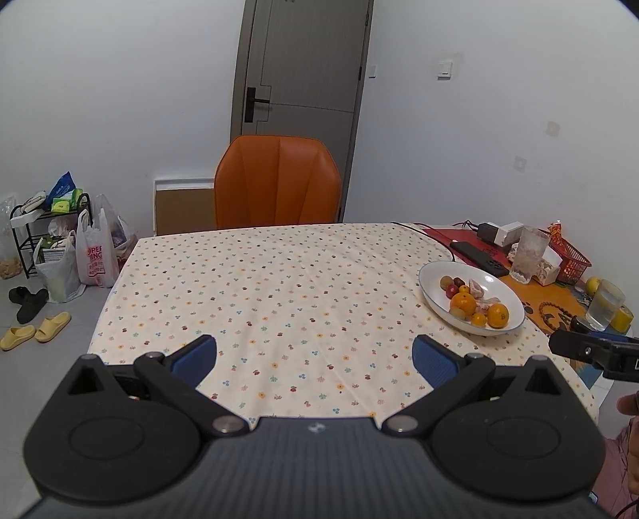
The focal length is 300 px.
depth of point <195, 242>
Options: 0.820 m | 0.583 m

0.583 m

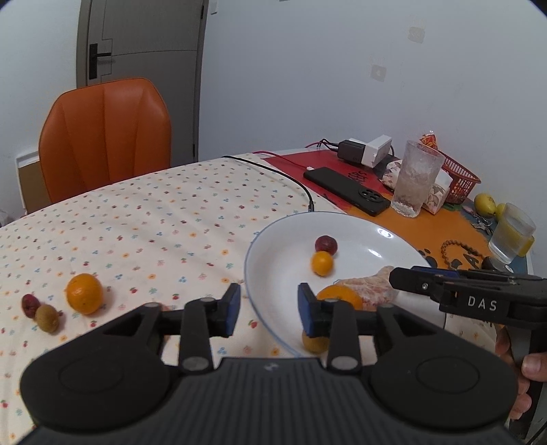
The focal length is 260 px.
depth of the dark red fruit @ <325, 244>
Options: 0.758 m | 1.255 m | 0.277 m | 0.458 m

0.277 m

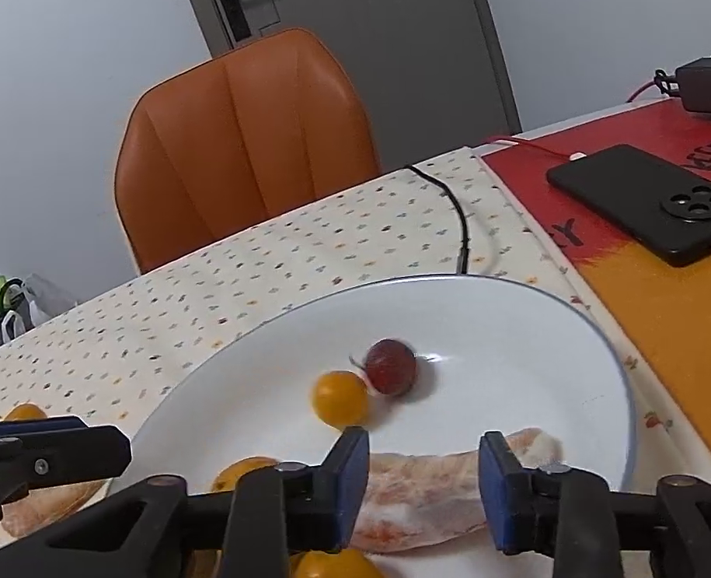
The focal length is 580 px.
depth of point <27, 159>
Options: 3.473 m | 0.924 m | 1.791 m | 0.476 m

1.791 m

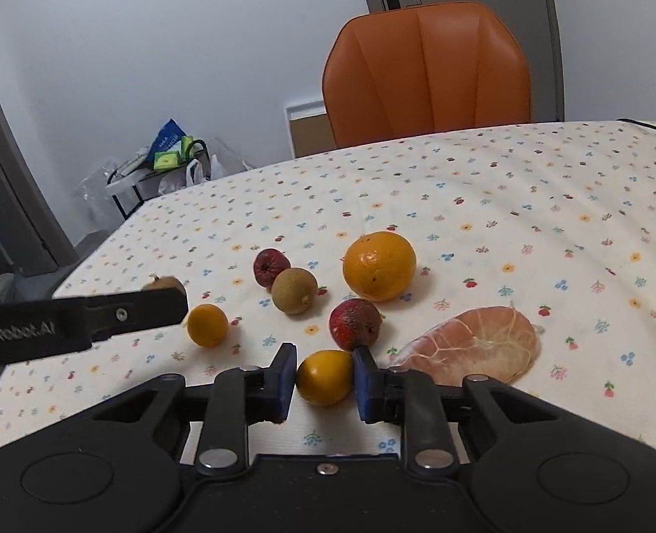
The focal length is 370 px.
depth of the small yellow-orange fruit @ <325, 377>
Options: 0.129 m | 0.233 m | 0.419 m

0.129 m

